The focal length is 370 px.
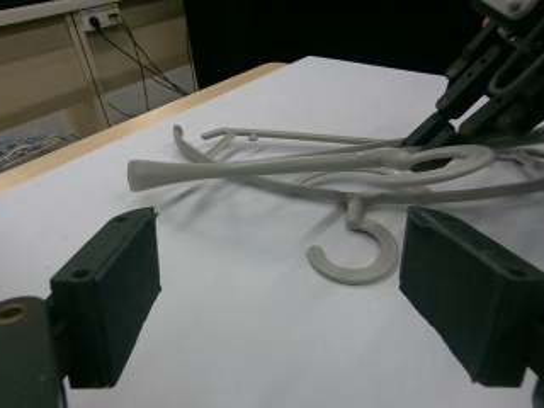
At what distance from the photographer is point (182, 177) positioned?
1.089 feet

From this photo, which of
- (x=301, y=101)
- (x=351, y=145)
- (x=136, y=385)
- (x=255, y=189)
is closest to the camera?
(x=136, y=385)

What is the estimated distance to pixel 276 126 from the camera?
18.34 inches

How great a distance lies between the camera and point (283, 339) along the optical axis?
22.5cm

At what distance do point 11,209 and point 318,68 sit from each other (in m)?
0.503

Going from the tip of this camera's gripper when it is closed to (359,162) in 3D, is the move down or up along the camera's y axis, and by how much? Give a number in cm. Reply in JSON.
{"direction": "up", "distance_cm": 4.1}

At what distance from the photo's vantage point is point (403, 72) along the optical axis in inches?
23.12

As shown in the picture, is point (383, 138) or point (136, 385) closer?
point (136, 385)

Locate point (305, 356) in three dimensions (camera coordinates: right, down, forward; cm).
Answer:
(1.9, 8.8, 21.5)

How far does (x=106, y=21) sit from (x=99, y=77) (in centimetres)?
23.9

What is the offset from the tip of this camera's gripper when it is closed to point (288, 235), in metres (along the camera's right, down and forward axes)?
(0.010, 0.018, 0.187)

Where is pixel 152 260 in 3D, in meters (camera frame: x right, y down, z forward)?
(-0.031, 0.015, 0.093)

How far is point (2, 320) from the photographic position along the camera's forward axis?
0.060 m

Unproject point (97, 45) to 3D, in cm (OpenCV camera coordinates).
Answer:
(-76.1, -69.5, 156.2)

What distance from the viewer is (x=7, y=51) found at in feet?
4.410

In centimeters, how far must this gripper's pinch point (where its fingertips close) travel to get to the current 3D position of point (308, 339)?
13.4

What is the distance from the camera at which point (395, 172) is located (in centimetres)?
34.2

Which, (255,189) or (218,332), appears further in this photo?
(255,189)

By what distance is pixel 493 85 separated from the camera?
23.2 cm

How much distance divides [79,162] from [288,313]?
327 millimetres

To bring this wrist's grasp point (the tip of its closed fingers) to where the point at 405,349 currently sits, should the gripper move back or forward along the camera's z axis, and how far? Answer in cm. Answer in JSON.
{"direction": "forward", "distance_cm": 10.2}

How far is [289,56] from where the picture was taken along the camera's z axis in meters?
1.350

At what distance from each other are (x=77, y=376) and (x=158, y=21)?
1.944m

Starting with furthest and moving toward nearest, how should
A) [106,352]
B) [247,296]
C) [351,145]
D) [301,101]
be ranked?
[301,101], [351,145], [247,296], [106,352]

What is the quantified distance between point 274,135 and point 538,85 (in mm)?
242

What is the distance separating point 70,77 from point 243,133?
149.0 centimetres

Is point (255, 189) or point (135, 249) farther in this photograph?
point (255, 189)
